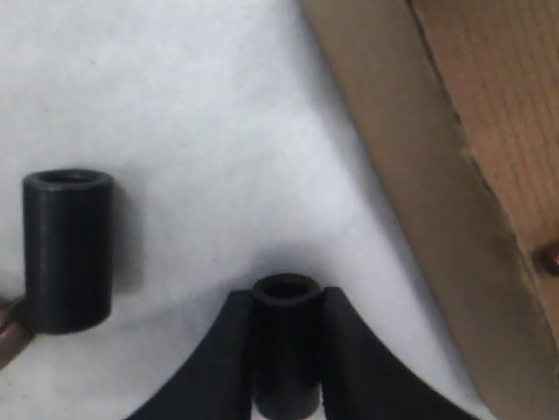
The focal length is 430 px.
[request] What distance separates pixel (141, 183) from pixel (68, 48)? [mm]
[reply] Somewhere around 34 millimetres.
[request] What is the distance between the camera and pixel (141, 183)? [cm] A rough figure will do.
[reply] I'd estimate 11 centimetres.
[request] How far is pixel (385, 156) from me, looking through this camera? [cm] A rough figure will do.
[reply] The camera is 11 centimetres from pixel (385, 156).
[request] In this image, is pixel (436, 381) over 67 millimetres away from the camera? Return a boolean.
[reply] True
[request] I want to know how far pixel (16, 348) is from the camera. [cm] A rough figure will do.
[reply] It's about 10 centimetres away.
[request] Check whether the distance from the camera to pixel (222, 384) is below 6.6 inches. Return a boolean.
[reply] True
